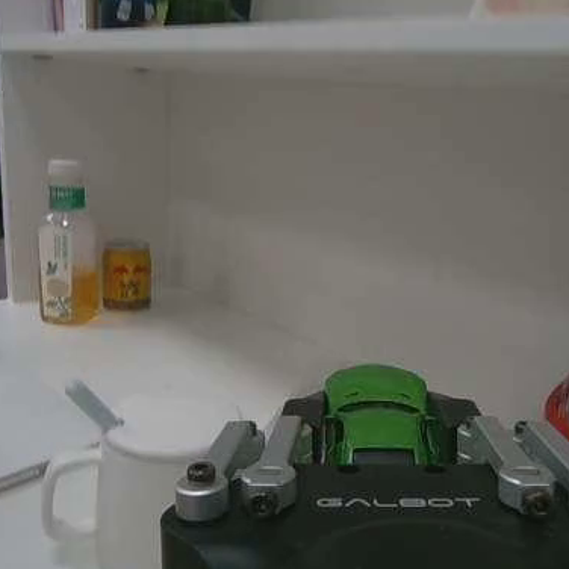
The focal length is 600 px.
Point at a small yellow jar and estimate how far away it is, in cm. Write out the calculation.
Position in the image: (126, 277)
Edge pixels: (127, 241), (127, 309)
Size in the image = 309 - 241 = 68 px
Physical size ≈ 9.3 cm
Distance from the camera = focal length * physical size / size in the image = 600 * 9.3 / 68 = 82.1 cm
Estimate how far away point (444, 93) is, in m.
0.60
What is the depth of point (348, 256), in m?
0.71
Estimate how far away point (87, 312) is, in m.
0.77
